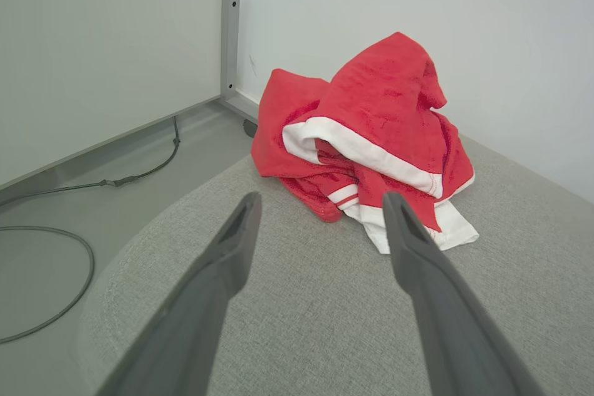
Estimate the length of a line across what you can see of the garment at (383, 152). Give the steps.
True span: about 19.3 cm
Endpoints: (283, 183), (457, 130)
Apparent span = sqrt((457 - 283)^2 + (183 - 130)^2) = 182 px
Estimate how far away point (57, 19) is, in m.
0.47
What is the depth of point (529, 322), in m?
0.24
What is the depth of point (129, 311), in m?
0.22
